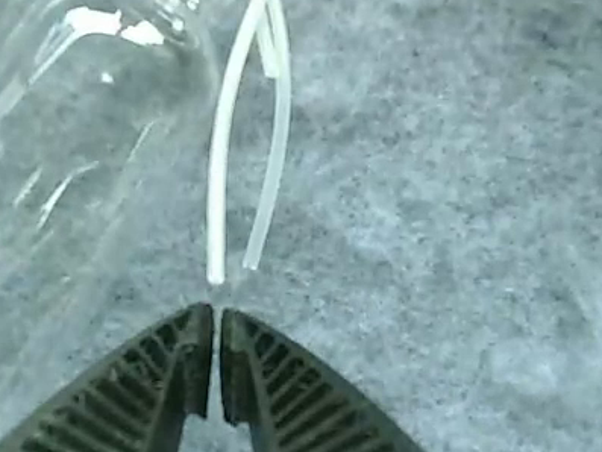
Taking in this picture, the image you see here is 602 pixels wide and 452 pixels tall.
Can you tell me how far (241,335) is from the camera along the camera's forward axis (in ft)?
0.390

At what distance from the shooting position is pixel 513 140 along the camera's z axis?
0.485 ft

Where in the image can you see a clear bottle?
(67, 91)

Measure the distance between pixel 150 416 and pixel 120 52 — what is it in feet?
0.281

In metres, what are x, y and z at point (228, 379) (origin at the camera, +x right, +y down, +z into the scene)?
(-0.013, 0.027, 0.119)

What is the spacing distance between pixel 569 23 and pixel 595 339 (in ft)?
0.222

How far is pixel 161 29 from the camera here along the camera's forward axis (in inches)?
5.91

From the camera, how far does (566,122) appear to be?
149 mm

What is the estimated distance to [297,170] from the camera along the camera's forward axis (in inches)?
5.75

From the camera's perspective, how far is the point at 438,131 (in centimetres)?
14.8

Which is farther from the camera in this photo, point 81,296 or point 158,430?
point 81,296

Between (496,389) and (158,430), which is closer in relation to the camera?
(158,430)

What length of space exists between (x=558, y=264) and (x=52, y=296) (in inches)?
4.16

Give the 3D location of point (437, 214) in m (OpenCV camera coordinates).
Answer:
(0.029, -0.002, 0.145)

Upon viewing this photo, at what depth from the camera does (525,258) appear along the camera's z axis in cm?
14.5

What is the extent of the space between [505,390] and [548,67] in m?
0.069

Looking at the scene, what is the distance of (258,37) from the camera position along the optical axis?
0.150 meters
